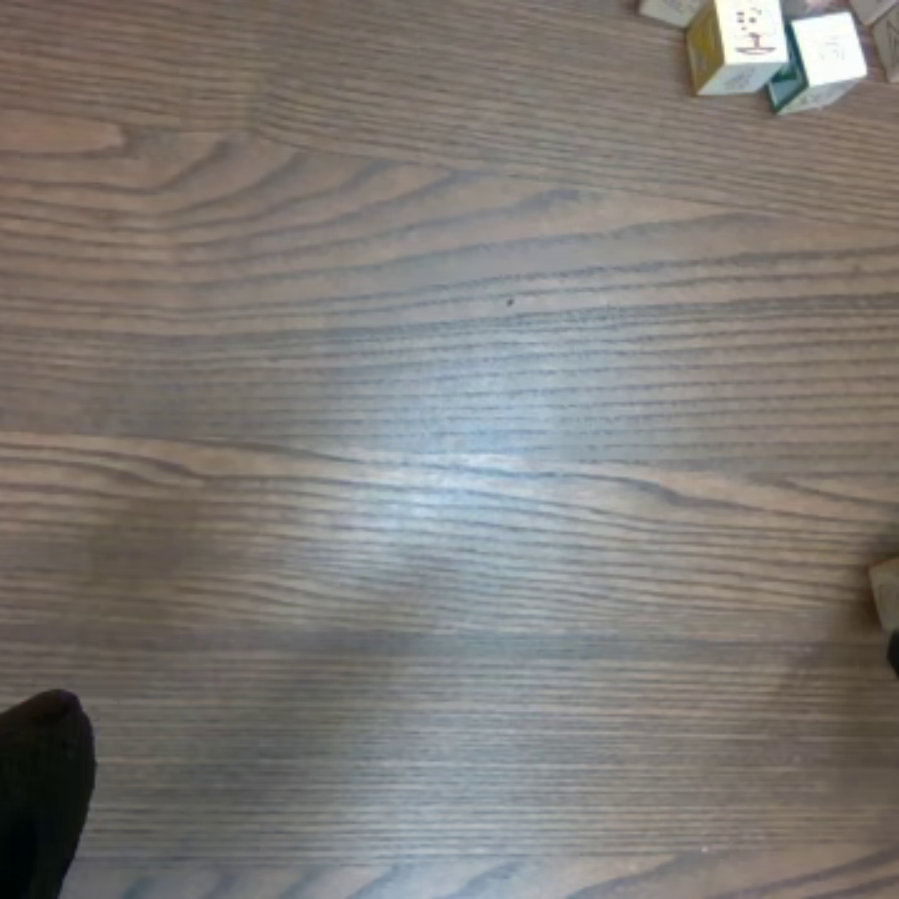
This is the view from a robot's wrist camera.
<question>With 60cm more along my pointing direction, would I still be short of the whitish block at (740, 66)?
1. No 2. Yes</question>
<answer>1. No</answer>
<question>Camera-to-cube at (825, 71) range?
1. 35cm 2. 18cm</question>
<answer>1. 35cm</answer>
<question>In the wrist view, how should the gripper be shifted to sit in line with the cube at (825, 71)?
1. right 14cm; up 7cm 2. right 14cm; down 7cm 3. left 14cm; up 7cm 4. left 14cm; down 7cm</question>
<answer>1. right 14cm; up 7cm</answer>
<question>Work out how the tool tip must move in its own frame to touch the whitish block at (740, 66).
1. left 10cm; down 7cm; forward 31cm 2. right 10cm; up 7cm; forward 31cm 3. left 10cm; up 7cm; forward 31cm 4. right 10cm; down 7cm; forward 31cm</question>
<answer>2. right 10cm; up 7cm; forward 31cm</answer>
